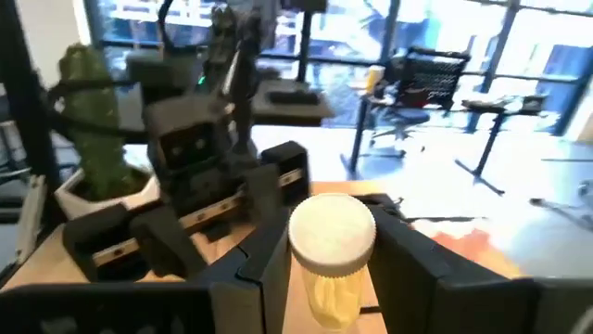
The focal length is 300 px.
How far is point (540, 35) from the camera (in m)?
3.843
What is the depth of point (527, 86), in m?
4.141
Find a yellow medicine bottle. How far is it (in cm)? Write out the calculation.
Location: (332, 231)
Opposite edges: (293, 253), (363, 267)
Apparent size = √((363 - 293)² + (267 - 253)²) = 71 px
Real size ≈ 2.0 cm
Distance = focal length × real size / apparent size = 300 × 2.0 / 71 = 8.5 cm
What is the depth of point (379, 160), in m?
3.209
